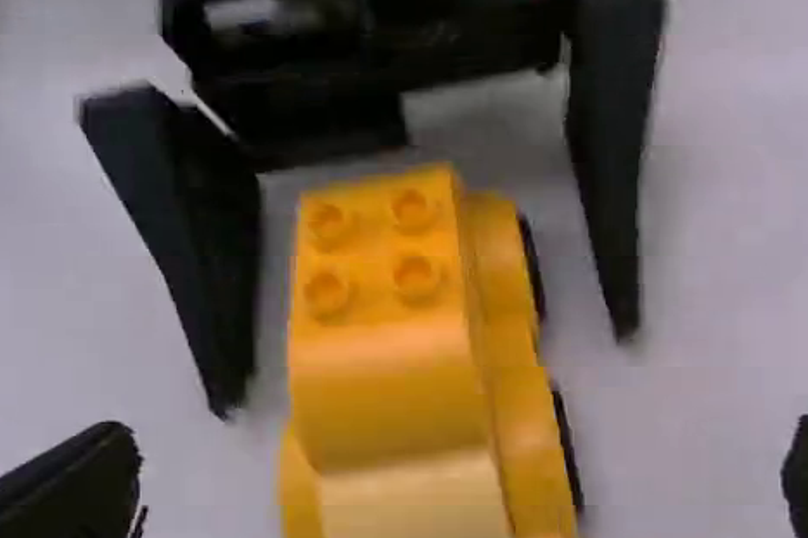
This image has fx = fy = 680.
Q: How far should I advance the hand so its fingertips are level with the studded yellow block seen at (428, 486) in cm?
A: 1.5 centimeters
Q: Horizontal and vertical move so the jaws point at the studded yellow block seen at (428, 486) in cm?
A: 0.7 centimeters to the left; 2.2 centimeters down
